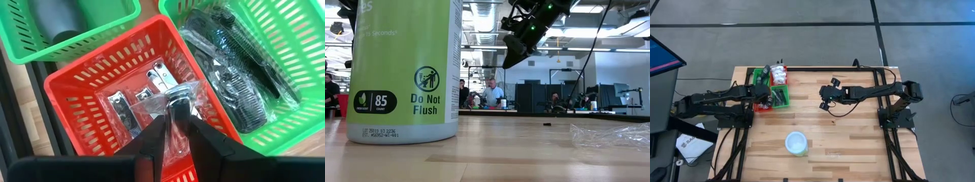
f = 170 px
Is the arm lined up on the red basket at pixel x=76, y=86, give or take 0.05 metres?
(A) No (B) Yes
(A) No
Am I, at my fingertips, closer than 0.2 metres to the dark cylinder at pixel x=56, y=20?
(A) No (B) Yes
(B) Yes
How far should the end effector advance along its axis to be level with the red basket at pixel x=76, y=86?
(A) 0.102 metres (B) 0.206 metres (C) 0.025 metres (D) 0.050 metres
(D) 0.050 metres
